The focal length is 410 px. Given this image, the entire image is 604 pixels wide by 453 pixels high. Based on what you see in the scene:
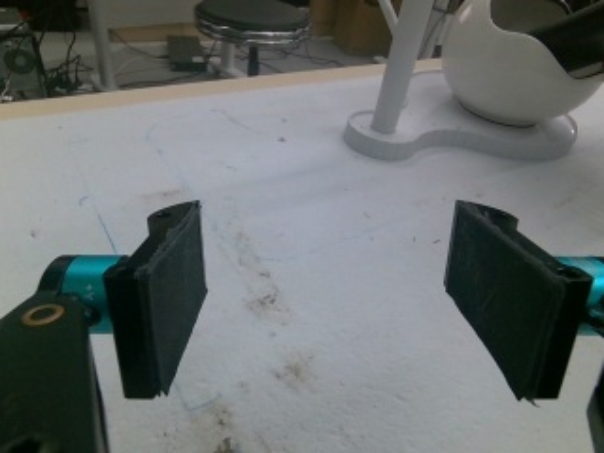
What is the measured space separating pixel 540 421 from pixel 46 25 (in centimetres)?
268.7

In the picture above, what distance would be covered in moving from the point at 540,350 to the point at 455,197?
232mm

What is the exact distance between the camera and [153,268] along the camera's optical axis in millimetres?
74

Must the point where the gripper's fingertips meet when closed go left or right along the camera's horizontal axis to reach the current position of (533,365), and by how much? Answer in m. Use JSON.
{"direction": "right", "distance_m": 0.036}

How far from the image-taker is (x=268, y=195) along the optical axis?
0.860ft

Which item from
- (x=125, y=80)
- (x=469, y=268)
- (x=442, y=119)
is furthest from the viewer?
(x=125, y=80)

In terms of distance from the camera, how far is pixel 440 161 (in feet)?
1.083

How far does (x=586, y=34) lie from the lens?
287mm

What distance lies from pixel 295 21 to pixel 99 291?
3.704 ft

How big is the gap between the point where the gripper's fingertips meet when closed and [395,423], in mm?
88

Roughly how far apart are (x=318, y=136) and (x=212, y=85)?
12.5cm

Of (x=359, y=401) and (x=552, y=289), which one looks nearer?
(x=552, y=289)

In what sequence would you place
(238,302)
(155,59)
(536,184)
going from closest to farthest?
1. (238,302)
2. (536,184)
3. (155,59)

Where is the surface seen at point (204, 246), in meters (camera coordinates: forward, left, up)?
(0.219, 0.052, -0.011)

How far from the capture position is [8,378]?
0.176 feet

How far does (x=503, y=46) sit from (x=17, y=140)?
1.177 ft

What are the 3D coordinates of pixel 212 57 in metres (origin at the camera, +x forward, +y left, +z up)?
(2.069, 0.457, 0.860)

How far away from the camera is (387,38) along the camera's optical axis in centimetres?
255.5

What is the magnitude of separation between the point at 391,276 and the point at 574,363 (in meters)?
0.093

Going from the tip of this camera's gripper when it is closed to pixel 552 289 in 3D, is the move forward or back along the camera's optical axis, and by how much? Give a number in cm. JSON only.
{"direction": "back", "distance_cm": 4.3}

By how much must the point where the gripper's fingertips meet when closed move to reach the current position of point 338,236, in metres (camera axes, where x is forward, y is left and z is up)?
(0.127, -0.015, 0.001)

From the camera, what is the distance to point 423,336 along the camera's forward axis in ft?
0.637

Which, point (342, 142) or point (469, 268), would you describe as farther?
point (342, 142)

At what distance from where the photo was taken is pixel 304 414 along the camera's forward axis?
0.157 metres

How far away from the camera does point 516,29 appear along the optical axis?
1.241ft

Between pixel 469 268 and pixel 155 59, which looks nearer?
pixel 469 268

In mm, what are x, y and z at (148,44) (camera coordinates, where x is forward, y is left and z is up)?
(2182, 832, 985)
